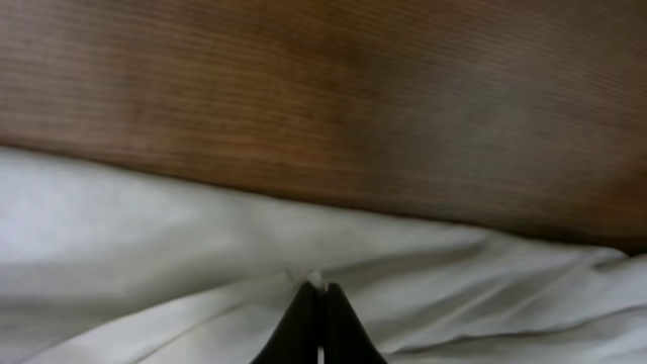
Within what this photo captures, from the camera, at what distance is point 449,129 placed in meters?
0.142

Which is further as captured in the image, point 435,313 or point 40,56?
point 435,313

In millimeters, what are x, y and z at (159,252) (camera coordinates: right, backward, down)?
(-63, -125, 26)

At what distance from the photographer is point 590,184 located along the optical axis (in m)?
0.179

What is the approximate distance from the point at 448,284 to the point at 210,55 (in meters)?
0.148

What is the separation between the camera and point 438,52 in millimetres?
128

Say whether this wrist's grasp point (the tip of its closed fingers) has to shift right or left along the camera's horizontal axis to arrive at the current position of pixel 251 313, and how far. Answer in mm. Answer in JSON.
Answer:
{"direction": "left", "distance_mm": 30}

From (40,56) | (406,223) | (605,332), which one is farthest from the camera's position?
(605,332)

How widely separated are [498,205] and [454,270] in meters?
0.040

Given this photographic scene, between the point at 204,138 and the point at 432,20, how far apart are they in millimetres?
95

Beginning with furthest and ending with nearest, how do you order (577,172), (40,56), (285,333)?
(577,172) > (40,56) > (285,333)

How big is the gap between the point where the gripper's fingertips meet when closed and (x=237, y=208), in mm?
52

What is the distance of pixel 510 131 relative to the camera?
151 millimetres

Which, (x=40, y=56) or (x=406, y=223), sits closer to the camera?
(x=40, y=56)

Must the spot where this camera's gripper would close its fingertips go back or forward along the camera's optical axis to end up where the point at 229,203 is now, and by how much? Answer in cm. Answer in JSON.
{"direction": "forward", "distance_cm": 3.1}

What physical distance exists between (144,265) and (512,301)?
0.186 metres

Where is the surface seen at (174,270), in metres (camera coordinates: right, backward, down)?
(-0.059, -0.129, 0.035)

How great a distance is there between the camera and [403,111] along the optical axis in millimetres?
133

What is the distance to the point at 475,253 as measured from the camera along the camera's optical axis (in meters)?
0.167

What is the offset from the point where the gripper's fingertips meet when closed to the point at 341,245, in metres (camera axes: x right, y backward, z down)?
(0.009, -0.051, -0.006)

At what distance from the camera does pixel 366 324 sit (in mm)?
158

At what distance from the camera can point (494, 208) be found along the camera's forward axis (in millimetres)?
166

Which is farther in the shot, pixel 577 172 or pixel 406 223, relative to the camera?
pixel 577 172

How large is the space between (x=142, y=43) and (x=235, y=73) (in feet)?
0.095

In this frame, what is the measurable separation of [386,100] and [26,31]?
0.380 ft

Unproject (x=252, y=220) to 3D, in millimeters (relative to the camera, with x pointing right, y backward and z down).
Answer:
(-28, -131, 15)

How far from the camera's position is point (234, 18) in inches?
4.14
